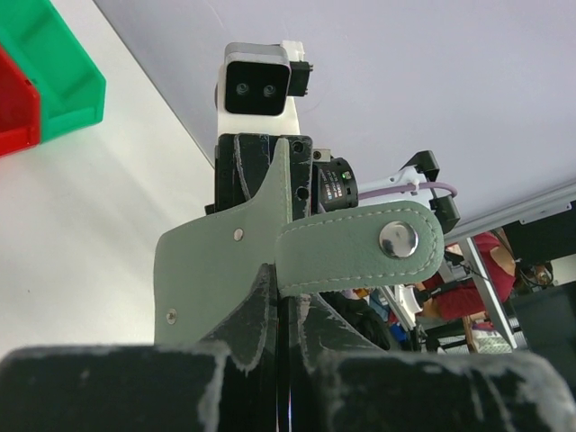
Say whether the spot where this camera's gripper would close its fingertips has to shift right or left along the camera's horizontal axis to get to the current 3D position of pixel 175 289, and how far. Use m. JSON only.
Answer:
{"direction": "left", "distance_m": 0.059}

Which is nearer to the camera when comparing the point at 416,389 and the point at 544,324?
the point at 416,389

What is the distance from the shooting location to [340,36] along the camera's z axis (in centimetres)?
74.7

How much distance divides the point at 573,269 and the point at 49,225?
17.347 ft

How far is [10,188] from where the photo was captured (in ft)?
1.505

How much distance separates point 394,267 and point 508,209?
0.883 metres

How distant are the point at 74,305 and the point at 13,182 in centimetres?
16.5

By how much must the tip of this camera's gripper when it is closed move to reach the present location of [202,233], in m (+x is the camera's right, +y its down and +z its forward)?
(-0.042, -0.010, 0.046)

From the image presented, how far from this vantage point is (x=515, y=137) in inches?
30.57

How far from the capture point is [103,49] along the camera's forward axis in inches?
27.61

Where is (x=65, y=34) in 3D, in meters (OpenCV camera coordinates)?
(-0.306, -0.249, 0.532)

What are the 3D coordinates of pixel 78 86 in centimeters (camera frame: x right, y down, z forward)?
(-30.2, -18.6, 55.9)

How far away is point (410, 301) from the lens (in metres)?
1.599

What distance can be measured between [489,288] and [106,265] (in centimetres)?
97.4

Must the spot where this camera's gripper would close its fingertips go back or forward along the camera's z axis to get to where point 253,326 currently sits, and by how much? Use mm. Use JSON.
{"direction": "back", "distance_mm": 65}

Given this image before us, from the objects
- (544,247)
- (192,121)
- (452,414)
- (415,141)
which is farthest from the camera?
(544,247)

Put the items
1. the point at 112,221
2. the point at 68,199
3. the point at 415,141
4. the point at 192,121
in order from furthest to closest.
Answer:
1. the point at 192,121
2. the point at 415,141
3. the point at 112,221
4. the point at 68,199

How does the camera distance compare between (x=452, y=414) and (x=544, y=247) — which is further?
(x=544, y=247)

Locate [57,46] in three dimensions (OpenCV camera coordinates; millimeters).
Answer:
(-323, -237, 541)

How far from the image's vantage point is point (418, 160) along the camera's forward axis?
46.6cm

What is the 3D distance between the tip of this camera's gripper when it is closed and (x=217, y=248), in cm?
4.8

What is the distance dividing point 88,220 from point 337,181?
1.219ft

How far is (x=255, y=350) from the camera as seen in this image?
70mm

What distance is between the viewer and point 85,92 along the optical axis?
1.840ft

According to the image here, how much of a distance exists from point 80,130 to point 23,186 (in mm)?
143

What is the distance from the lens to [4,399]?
31mm

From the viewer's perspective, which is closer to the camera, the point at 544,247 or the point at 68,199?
the point at 68,199
